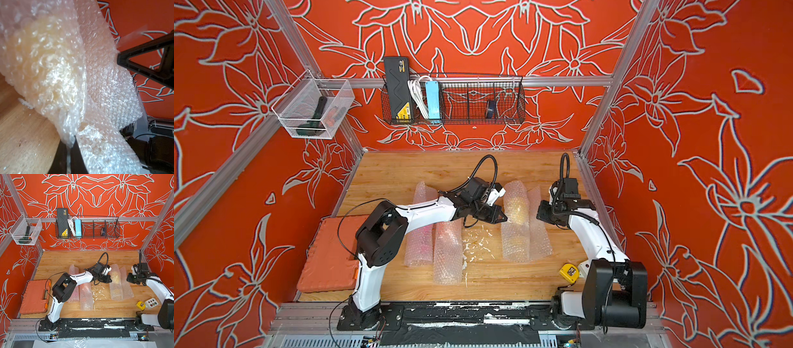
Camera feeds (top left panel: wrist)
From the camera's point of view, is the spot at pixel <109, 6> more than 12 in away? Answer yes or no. yes
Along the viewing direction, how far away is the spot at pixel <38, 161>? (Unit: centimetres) Roughly 13.9 cm from the viewpoint.
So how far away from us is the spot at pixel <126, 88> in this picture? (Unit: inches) 7.4 in or so.
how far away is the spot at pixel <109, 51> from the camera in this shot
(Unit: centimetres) 17.0 cm from the camera.
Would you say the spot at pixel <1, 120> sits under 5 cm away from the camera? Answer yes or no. no
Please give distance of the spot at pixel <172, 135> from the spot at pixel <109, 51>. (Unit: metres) 0.726 m
